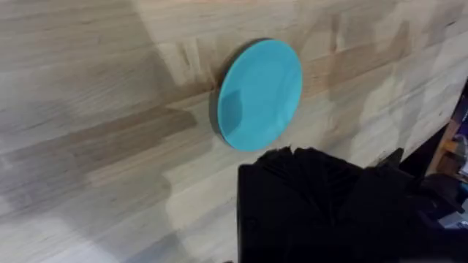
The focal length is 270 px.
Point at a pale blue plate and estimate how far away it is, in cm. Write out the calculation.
Location: (262, 84)
Edges: (238, 149), (281, 41)
Apparent span = √((281 − 238)² + (149 − 41)²) = 116 px
Physical span ≈ 11.4 cm
Depth = focal length × physical span ÷ apparent span = 270 × 11.4 ÷ 116 = 26.5 cm
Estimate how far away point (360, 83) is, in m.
0.406
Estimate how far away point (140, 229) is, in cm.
24.6
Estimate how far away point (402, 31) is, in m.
0.426
